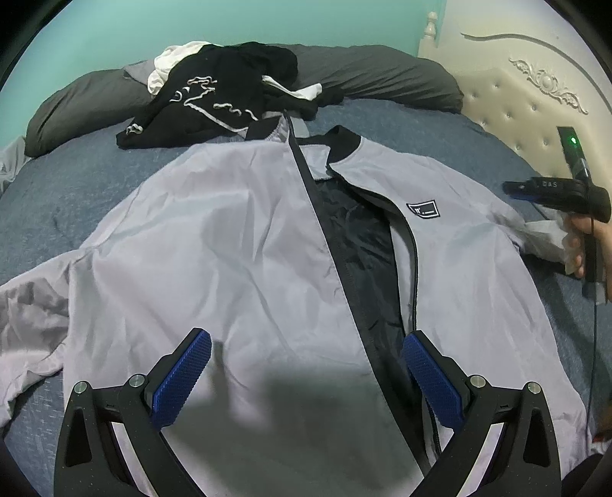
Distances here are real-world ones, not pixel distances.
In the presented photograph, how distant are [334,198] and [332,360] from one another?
0.18m

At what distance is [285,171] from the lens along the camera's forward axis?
186mm

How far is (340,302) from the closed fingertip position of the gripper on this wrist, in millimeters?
50

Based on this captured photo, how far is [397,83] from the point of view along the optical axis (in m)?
0.63

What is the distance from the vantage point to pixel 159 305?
126 millimetres

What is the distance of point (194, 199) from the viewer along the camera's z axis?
18.5cm

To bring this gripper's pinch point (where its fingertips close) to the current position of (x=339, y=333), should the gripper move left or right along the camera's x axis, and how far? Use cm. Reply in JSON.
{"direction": "right", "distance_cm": 2.3}

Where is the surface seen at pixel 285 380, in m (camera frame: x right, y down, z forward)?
(-0.013, 0.075, 0.132)

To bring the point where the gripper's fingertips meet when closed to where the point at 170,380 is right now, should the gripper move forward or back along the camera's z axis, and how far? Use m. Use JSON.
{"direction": "back", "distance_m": 0.064}

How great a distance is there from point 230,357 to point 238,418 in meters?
0.04

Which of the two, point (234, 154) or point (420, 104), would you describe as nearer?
point (234, 154)

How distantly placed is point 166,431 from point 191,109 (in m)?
0.46

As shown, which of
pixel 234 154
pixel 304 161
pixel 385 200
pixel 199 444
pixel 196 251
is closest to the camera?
pixel 199 444

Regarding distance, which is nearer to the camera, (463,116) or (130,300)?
(130,300)

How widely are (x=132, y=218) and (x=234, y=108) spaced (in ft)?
1.00

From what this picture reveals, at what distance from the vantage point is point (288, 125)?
0.653ft

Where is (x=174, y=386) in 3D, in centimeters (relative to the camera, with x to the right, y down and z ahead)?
(-5.0, 4.8, 6.9)

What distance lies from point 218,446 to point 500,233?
1.266 feet

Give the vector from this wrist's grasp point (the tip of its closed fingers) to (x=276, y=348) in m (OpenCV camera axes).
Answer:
(-0.019, 0.021, 0.010)

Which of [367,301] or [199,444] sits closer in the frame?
[199,444]

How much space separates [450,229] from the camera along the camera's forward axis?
0.24 metres

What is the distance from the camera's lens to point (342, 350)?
0.15 metres

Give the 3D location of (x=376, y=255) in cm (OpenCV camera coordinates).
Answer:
(6.6, -0.4, 22.0)

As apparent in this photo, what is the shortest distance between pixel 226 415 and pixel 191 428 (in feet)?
0.09

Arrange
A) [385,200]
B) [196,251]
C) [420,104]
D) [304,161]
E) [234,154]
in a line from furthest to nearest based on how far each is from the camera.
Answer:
[420,104], [385,200], [234,154], [304,161], [196,251]

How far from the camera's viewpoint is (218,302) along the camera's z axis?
138 millimetres

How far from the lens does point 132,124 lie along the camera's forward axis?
33.3cm
